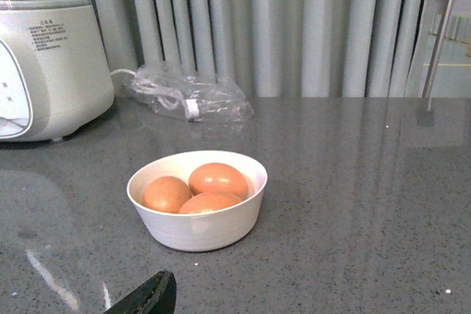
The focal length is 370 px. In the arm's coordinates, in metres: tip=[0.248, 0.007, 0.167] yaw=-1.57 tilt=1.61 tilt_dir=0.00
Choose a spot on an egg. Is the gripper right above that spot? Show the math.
Egg: pixel (211, 177)
Spot straight below the gripper: below the picture
Offset right in the picture ≈ -0.082 m
Offset up in the picture ≈ 0.236 m
Picture right, in the arm's axes = (cos(yaw), sin(yaw)) = (cos(-1.57), sin(-1.57)) = (0.001, -1.000)
Picture up, in the arm's axes = (-sin(yaw), cos(yaw)) = (1.000, 0.001)
Move = offset right × picture right + offset up × picture up = -0.082 × (0.001, -1.000) + 0.236 × (1.000, 0.001) = (0.236, 0.082) m
Target = tip + move = (0.248, 0.007) + (0.236, 0.082) = (0.484, 0.089) m
Distance to move = √(0.236² + 0.082²) = 0.250 m
Lined up (within 0.02 m)? 0.250 ≥ 0.02, so no
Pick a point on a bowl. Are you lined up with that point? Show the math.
Bowl: pixel (192, 233)
Spot straight below the gripper: below the picture
Offset right in the picture ≈ -0.085 m
Offset up in the picture ≈ 0.165 m
Picture right, in the arm's axes = (cos(yaw), sin(yaw)) = (cos(-1.57), sin(-1.57)) = (0.001, -1.000)
Picture up, in the arm's axes = (-sin(yaw), cos(yaw)) = (1.000, 0.001)
Move = offset right × picture right + offset up × picture up = -0.085 × (0.001, -1.000) + 0.165 × (1.000, 0.001) = (0.165, 0.085) m
Target = tip + move = (0.248, 0.007) + (0.165, 0.085) = (0.413, 0.092) m
Distance to move = √(0.165² + 0.085²) = 0.186 m
Lined up (within 0.02 m)? 0.186 ≥ 0.02, so no
